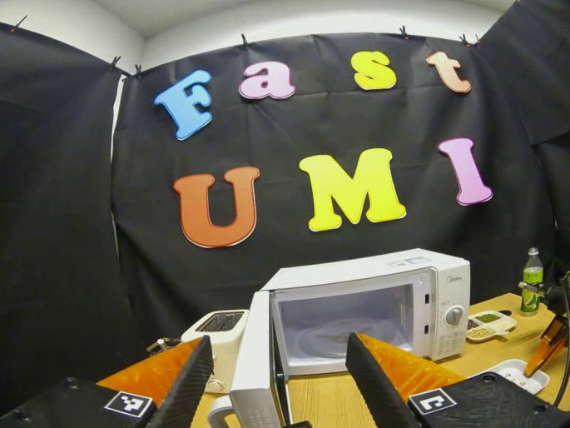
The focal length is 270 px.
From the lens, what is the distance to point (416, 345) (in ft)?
1.383

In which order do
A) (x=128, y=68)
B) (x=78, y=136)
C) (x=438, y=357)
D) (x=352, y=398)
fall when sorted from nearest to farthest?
1. (x=352, y=398)
2. (x=438, y=357)
3. (x=78, y=136)
4. (x=128, y=68)

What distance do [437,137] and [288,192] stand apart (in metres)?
0.630

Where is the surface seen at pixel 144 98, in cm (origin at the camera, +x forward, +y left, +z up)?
(97.1, 62.7, 59.6)

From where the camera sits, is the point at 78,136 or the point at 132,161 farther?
the point at 132,161

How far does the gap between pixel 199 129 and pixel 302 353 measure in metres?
0.920

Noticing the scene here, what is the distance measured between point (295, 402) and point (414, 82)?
1.274 meters

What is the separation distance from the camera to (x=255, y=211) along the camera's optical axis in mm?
880

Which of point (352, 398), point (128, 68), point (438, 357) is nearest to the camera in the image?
point (352, 398)

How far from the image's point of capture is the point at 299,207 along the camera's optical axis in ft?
2.881

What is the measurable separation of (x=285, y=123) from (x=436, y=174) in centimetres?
59.3

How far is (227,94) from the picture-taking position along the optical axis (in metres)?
0.969

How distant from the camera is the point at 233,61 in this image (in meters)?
0.993

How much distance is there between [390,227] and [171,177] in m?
0.800

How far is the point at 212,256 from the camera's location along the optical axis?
853mm

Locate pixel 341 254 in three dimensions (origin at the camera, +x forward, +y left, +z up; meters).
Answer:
(0.841, -0.185, -0.148)

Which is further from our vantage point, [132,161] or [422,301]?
[132,161]

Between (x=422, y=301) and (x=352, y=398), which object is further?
(x=422, y=301)

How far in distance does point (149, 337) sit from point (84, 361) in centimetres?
30.3

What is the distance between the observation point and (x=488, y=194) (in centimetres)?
79.5

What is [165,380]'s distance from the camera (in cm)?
8.5

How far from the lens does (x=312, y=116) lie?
0.939 metres

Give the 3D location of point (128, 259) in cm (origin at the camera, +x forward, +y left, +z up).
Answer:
(84.8, 57.8, -18.4)
